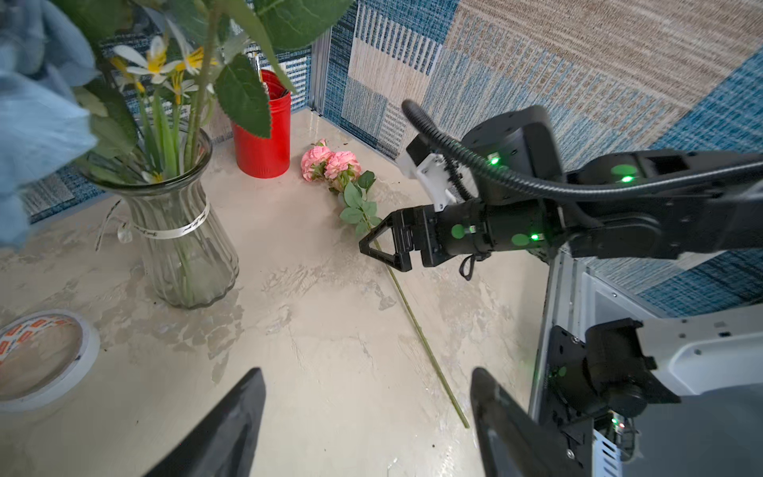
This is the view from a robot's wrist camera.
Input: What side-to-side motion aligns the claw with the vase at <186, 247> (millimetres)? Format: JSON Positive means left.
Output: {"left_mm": 195}
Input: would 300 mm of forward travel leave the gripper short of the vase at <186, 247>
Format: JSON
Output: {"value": false}
